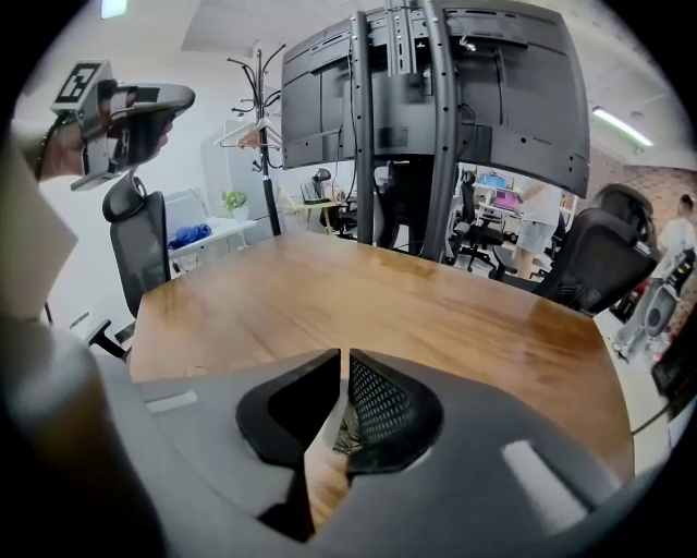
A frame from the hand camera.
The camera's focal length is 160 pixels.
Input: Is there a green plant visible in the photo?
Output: Yes, a green plant is visible in the background on the left.
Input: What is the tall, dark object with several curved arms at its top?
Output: It is a coat rack.
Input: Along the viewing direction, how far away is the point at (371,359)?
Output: The point at (371,359) sits about 93 millimetres away.
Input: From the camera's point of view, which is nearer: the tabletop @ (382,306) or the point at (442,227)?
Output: The tabletop @ (382,306), it seems.
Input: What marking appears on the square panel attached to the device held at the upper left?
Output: The panel bears a black-and-white square marker pattern.
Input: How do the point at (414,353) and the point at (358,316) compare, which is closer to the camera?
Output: It looks like the point at (414,353) is nearer.
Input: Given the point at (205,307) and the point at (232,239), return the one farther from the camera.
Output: The point at (232,239), by depth.
